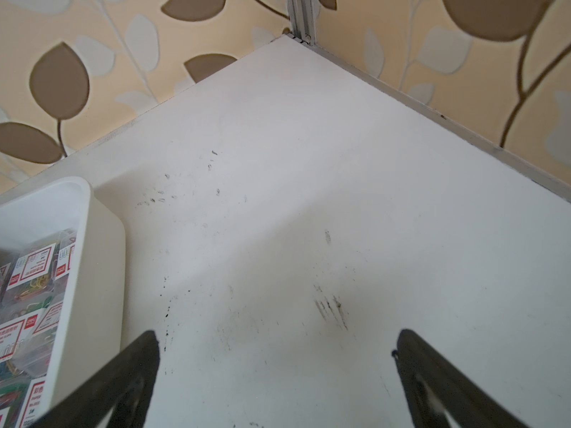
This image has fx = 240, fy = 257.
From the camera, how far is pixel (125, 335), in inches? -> That's 8.6 inches.
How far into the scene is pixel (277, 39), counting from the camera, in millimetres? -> 469 millimetres from the camera.
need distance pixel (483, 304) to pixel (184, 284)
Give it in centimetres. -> approx 24.7 centimetres
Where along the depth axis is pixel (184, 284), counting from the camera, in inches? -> 9.2 inches from the camera.
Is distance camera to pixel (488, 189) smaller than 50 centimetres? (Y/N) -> Y
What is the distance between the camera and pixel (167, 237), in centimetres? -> I'd estimate 27.0 centimetres.
